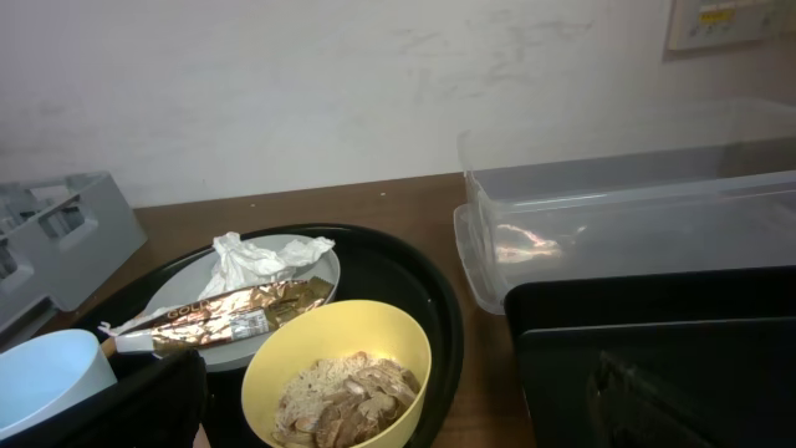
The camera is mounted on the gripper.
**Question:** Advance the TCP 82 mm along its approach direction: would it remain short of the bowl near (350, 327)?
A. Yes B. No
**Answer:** A

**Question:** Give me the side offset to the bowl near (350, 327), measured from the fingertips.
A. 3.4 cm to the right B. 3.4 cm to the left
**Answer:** B

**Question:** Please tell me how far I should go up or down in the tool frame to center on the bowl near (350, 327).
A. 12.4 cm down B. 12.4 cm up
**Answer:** A

